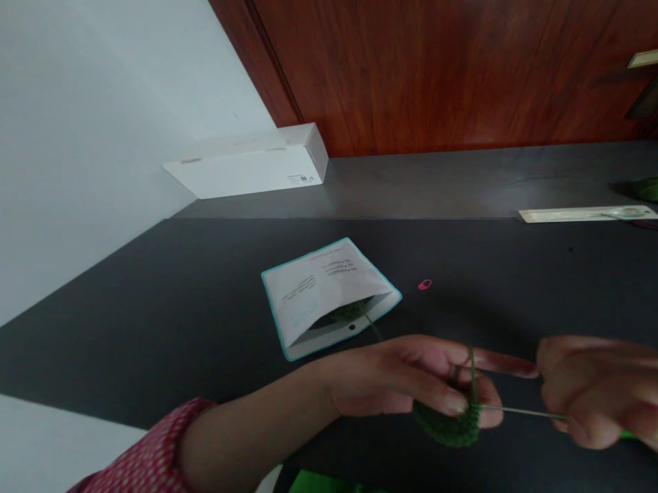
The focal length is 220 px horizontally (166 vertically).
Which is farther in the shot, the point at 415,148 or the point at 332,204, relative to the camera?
the point at 415,148

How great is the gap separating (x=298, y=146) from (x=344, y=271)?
0.41 metres

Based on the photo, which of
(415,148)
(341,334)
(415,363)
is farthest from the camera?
(415,148)

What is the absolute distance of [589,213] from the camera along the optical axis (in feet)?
0.87

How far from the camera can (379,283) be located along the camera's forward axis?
0.26m

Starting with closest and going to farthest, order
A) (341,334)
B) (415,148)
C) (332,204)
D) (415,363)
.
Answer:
(415,363), (341,334), (332,204), (415,148)

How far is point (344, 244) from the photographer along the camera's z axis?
1.175ft

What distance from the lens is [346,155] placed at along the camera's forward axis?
72.0 cm

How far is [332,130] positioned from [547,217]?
2.125 ft

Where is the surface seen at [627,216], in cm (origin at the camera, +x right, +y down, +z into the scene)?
(46.9, -6.4, 24.4)

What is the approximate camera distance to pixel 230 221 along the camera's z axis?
542mm

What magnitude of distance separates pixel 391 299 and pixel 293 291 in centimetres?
13.3

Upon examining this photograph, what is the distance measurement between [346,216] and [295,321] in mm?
277

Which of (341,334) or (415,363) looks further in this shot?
(341,334)

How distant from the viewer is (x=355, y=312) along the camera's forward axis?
25.3 cm

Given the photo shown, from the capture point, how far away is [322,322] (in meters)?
0.25

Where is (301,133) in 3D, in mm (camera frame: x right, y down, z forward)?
(-66, -380, 570)

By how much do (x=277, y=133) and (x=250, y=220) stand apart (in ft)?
1.11

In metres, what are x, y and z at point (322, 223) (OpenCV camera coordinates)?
(-0.010, -0.064, 0.461)

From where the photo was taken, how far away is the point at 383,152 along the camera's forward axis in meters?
0.67

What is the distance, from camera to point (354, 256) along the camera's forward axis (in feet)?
1.06

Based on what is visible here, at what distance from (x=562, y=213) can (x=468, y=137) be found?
42.8 cm
